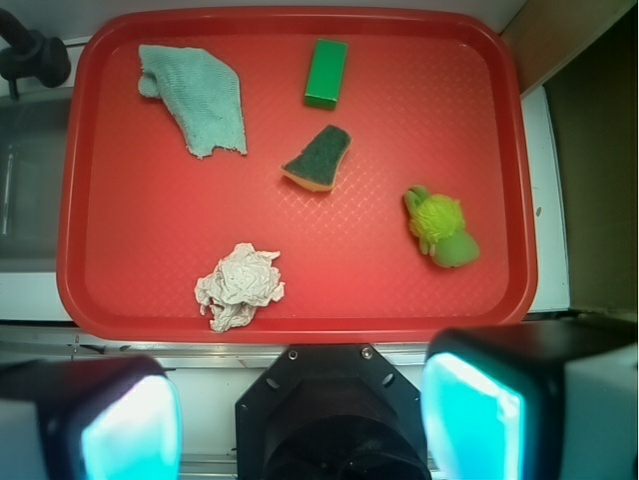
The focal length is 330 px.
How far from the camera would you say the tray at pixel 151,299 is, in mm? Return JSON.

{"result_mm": 282}

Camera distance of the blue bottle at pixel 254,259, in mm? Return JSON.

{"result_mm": null}

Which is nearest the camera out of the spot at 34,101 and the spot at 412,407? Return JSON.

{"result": "spot at 412,407"}

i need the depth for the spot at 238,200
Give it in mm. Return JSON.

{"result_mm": 290}

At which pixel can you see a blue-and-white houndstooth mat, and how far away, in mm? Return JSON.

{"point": null, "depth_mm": null}

